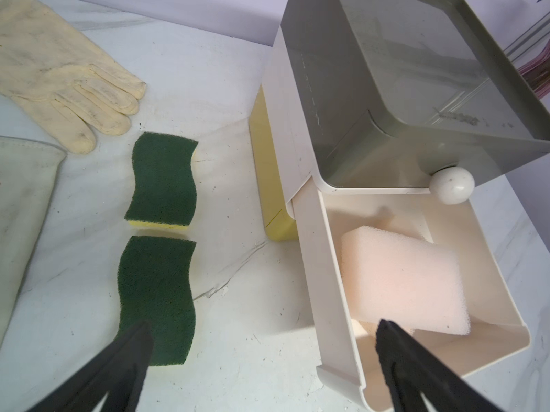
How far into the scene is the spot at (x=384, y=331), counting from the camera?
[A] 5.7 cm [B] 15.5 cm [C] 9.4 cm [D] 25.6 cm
[C] 9.4 cm
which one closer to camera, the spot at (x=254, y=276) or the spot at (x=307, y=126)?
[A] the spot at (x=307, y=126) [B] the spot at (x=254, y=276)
[A] the spot at (x=307, y=126)
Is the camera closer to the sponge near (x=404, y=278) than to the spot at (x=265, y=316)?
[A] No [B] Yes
[B] Yes
